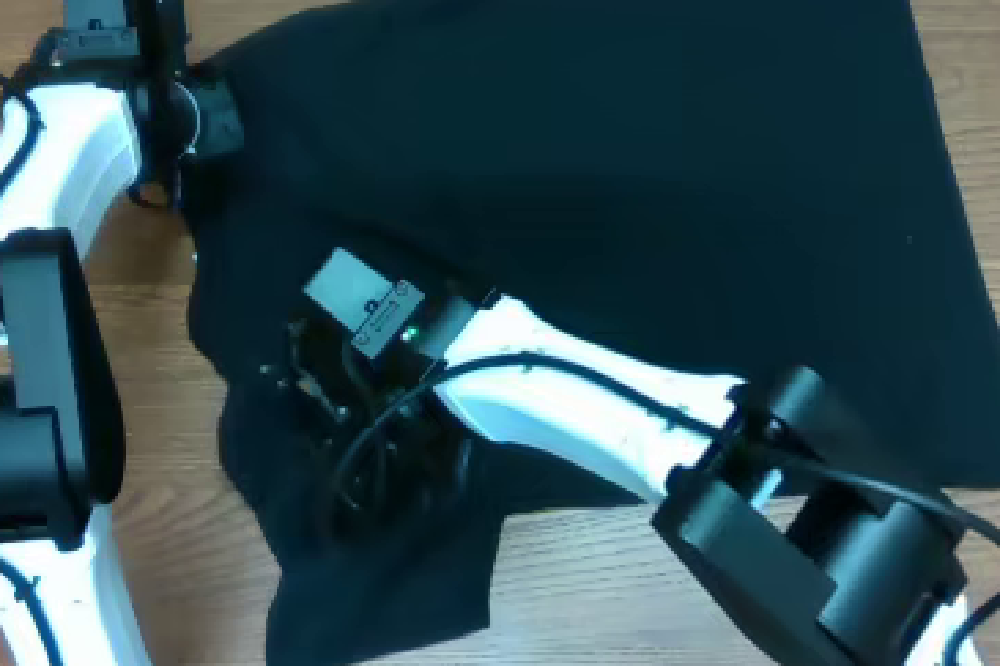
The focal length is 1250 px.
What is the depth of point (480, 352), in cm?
63.3
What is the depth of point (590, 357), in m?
0.59
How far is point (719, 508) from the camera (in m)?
0.49
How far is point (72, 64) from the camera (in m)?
0.72
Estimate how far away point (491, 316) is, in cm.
64.7
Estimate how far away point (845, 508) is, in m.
0.53
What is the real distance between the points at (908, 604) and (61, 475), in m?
0.36
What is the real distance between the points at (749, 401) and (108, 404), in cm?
28.5
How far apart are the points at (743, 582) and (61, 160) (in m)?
0.38
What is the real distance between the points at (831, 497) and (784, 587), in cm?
6.0
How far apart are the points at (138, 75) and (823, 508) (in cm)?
45.0
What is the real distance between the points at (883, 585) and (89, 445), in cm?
33.7
